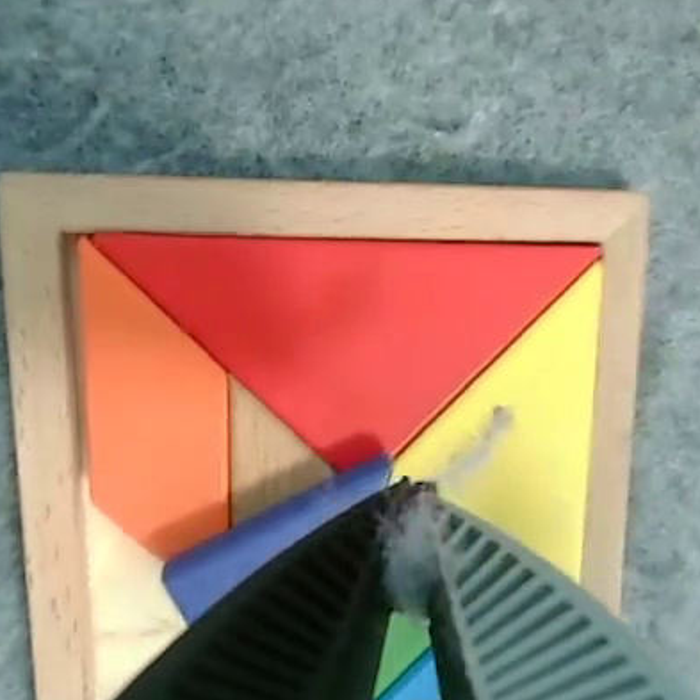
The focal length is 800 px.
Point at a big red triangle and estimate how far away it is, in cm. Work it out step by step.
Pixel: (351, 335)
Opposite edges: (340, 469), (345, 241)
Apparent size = √((345 - 340)² + (469 - 241)²) = 228 px
True size ≈ 4.4 cm
Distance = focal length · true size / apparent size = 800 · 4.4 / 228 = 15.4 cm
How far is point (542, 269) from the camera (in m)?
0.159
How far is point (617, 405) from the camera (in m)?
0.169
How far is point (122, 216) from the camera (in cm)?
14.3
